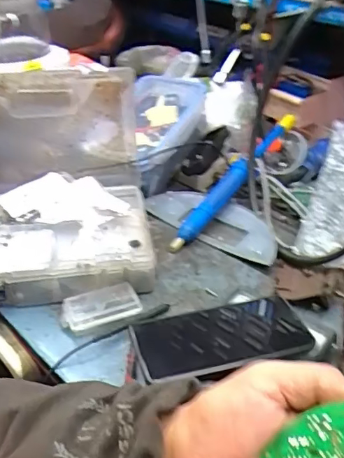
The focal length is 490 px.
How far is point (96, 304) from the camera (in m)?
0.54
